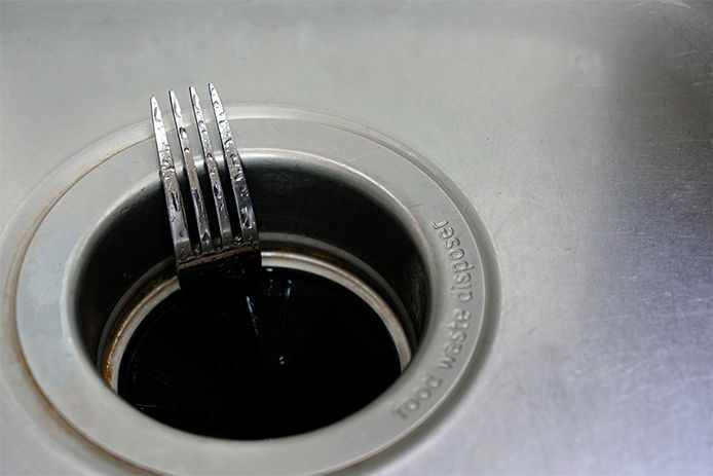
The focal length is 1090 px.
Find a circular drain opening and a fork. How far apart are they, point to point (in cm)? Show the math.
Circular drain opening: at (257, 326), depth ≈ 31.1 cm
Fork: at (207, 248), depth ≈ 29.8 cm
Gap in the image plane ≈ 2.6 cm
Depth gap = 31.1 − 29.8 = 1.3 cm
Total distance = √(gap in the image plane² + depth gap²) = √(2.6² + 1.3²) = 2.9 cm
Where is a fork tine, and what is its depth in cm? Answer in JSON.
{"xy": [170, 188], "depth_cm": 29.2}
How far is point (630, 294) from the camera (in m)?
0.285
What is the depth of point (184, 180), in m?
0.302
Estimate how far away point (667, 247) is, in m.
0.295
